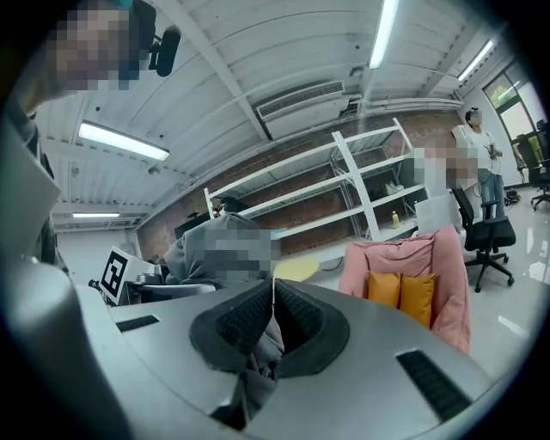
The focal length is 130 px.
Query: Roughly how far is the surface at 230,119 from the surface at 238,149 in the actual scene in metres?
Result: 0.74 m
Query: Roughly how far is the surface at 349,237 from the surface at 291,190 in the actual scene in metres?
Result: 1.20 m
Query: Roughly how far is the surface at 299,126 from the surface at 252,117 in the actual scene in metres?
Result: 0.80 m
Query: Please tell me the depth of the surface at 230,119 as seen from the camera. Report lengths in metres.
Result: 1.69 m
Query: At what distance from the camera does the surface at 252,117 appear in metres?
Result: 1.59 m
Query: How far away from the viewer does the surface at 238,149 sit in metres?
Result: 2.41 m
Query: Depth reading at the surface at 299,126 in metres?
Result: 1.90 m
